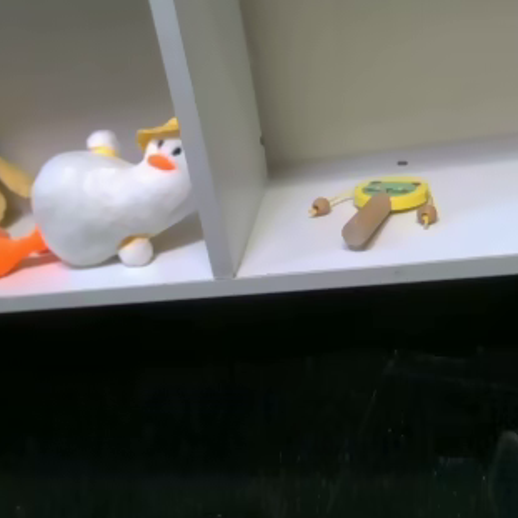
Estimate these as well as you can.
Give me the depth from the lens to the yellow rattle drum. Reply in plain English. In this image, the depth of the yellow rattle drum is roughly 353 mm.
